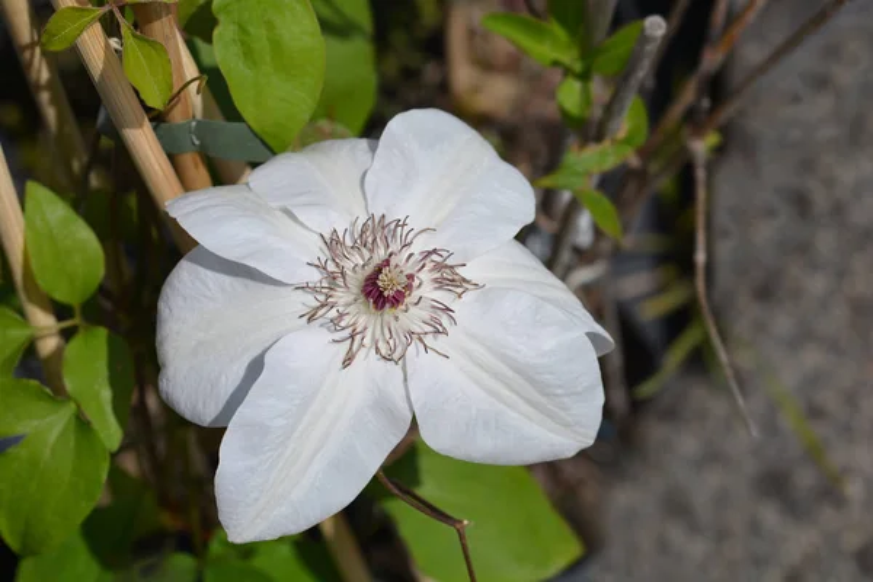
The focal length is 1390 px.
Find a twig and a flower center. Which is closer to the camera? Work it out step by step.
Twig: at (700, 275), depth ≈ 55.8 cm
Flower center: at (384, 288), depth ≈ 43.6 cm
Depths: 43.6 < 55.8
Closer: flower center
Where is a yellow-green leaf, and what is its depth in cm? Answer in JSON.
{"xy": [101, 380], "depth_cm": 44.3}
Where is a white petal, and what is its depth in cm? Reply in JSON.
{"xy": [307, 437], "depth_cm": 41.4}
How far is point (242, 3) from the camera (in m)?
0.408
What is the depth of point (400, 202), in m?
0.431
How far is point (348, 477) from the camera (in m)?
0.410
